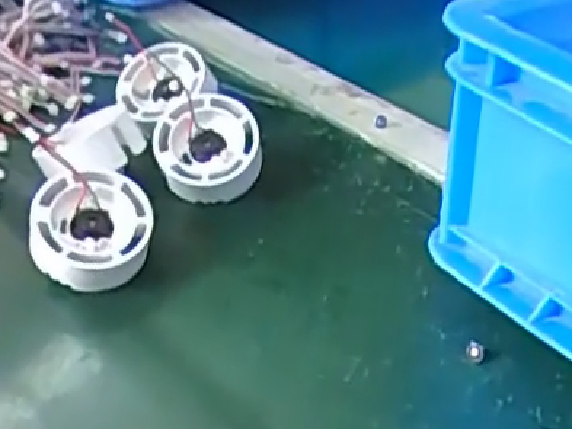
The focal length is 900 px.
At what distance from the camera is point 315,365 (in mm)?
394

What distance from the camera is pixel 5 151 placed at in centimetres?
52.0

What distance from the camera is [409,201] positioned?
1.539ft

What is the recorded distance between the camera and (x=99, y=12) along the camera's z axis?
0.660 m

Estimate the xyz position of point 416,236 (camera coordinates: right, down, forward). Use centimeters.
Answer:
(6.5, 1.1, 44.5)

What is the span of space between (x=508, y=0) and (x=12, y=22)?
393 millimetres

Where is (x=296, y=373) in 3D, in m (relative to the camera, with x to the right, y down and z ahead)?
(0.005, 0.069, 0.392)

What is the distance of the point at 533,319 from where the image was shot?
0.364 metres

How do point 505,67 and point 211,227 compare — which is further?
point 211,227

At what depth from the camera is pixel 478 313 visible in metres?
0.386

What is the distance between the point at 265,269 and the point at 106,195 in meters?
0.084

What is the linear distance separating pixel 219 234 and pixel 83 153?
84mm

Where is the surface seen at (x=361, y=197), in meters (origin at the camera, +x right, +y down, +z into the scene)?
(0.041, -0.009, 0.481)

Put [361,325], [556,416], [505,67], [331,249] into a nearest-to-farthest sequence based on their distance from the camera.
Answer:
[505,67] < [556,416] < [361,325] < [331,249]

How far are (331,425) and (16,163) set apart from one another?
9.85 inches

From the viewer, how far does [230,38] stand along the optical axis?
63.6 centimetres

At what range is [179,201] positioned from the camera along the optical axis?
480 mm

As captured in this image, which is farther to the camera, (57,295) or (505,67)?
(57,295)

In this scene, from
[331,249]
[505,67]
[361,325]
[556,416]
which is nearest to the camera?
[505,67]

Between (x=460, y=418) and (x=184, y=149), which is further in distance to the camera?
(x=184, y=149)

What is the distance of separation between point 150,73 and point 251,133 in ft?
0.301

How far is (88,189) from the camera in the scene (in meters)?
0.432

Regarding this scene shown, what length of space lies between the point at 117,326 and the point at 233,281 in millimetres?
59
